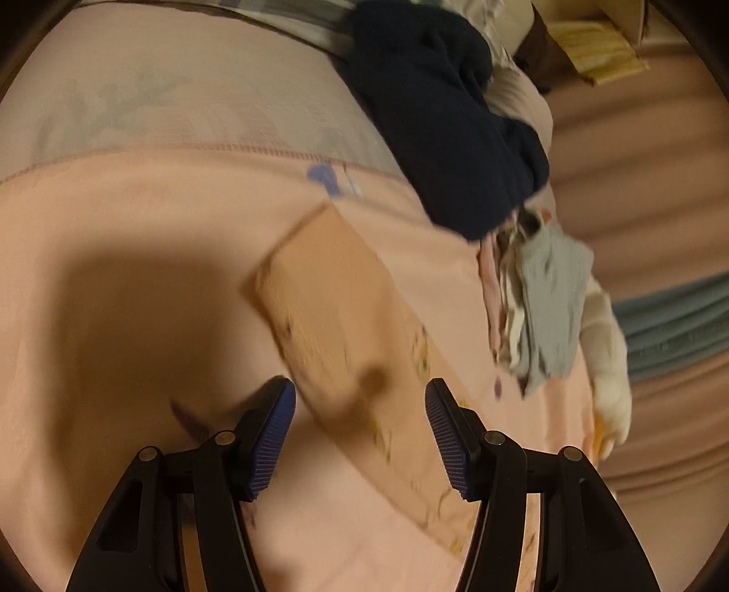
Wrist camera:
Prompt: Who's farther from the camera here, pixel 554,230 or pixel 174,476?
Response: pixel 554,230

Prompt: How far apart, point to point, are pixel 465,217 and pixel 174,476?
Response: 10.8 inches

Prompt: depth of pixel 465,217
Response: 9.5 inches

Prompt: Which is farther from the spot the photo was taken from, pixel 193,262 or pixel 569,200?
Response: pixel 569,200

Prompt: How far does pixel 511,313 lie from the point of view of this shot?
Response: 11.5 inches

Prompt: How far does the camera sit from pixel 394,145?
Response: 8.9 inches

